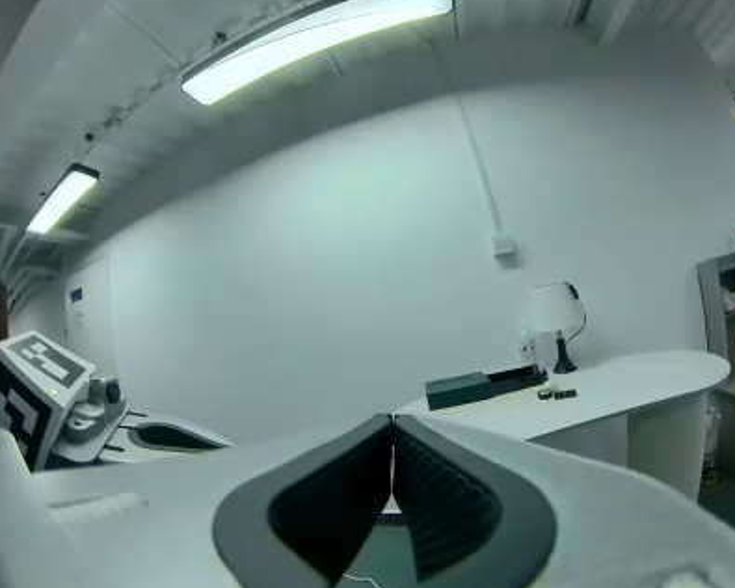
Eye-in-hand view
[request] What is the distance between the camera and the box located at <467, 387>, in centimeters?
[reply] 96.5 cm
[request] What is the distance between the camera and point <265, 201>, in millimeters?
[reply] 1531 mm
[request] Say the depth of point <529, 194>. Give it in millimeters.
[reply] 1109 mm
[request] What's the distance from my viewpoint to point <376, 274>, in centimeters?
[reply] 132.7 cm
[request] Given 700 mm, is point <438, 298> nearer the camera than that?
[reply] no
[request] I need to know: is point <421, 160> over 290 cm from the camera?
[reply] no
